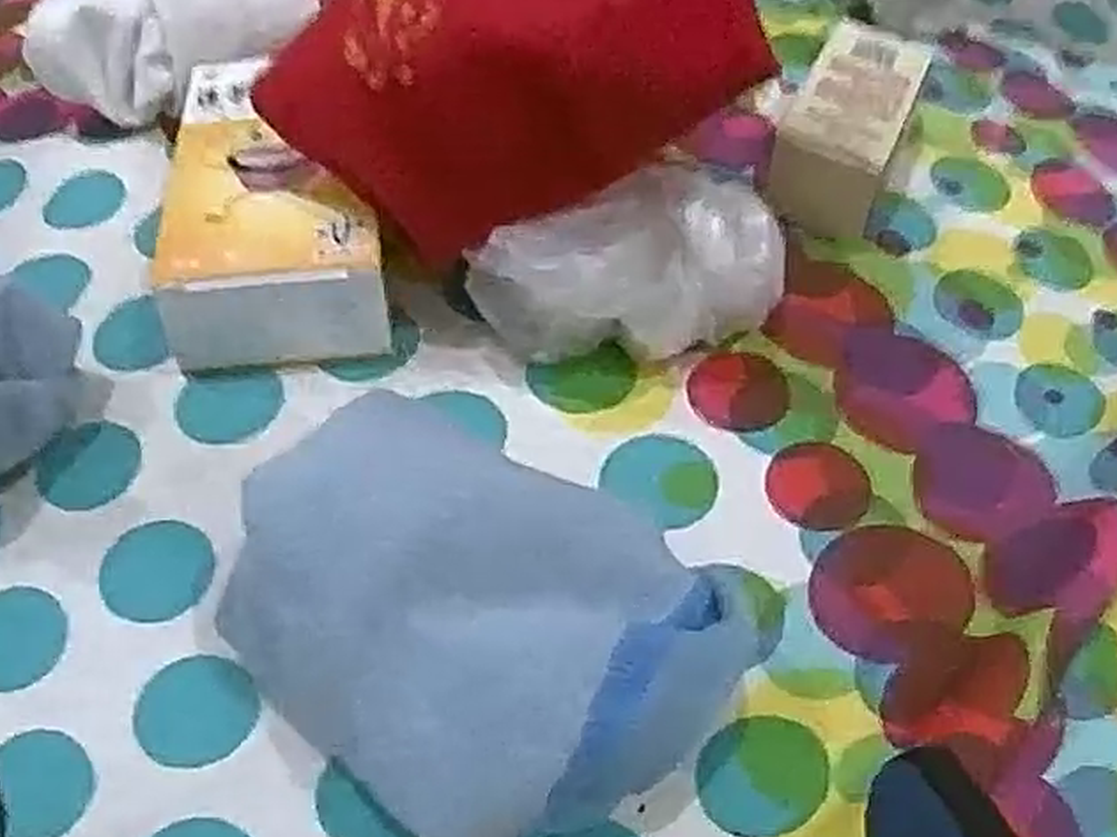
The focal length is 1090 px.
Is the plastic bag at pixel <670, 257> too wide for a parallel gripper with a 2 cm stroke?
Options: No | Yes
Yes
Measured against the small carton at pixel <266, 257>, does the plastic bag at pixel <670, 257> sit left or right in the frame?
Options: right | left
right
